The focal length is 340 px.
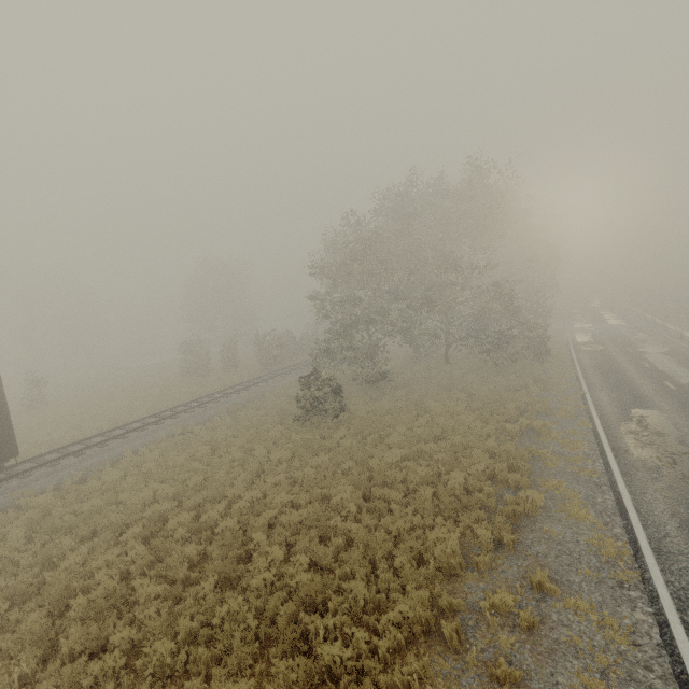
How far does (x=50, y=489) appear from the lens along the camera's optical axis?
13.9 metres

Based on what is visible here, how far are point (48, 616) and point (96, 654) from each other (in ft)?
6.34

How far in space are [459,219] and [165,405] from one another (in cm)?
2463

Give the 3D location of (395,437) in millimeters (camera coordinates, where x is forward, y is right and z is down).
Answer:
(14914, 2214, 4031)

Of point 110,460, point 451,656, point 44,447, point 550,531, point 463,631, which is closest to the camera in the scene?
point 451,656

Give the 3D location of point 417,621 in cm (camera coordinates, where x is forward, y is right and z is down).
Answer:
(676, 143, 544)

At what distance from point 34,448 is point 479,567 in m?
22.7

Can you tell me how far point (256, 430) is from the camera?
1852 centimetres

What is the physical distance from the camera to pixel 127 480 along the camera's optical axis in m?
13.9

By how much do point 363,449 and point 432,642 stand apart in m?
8.06

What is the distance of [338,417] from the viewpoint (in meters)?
18.4

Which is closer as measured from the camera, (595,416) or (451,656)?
(451,656)

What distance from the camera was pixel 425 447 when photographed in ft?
44.8

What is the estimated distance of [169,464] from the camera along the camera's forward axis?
49.8 feet

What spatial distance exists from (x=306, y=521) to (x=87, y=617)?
526 cm

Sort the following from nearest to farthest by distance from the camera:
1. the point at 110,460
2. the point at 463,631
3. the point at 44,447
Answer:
the point at 463,631 → the point at 110,460 → the point at 44,447

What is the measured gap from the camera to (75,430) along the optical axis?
862 inches

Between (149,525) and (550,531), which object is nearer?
(550,531)

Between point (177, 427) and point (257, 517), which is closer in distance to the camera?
point (257, 517)

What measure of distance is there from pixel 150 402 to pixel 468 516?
25366mm

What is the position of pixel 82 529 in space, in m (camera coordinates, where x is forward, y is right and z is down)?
(10.91, -8.30, 5.85)

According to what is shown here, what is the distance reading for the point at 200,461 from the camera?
51.7 ft
